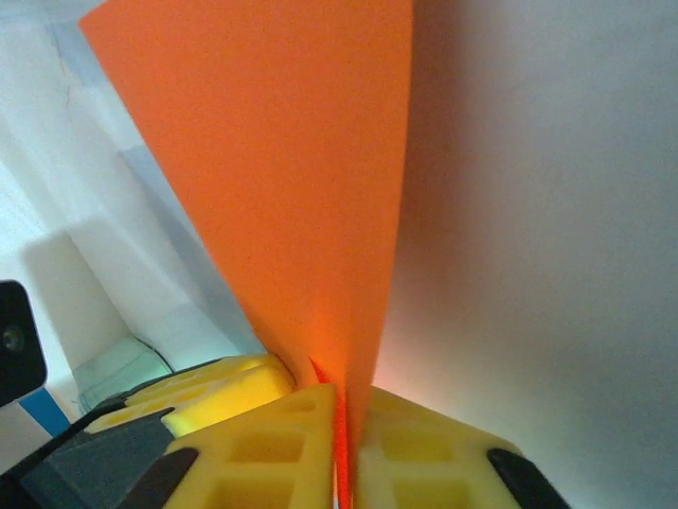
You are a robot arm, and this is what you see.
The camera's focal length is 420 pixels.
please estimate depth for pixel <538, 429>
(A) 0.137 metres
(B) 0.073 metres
B

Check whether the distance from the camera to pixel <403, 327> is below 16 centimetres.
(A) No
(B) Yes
B

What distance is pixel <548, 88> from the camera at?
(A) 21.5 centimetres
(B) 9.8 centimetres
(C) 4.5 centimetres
C

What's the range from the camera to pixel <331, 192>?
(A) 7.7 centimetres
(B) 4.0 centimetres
A

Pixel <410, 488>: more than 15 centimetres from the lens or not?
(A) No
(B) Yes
A

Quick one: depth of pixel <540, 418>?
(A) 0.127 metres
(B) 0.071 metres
B

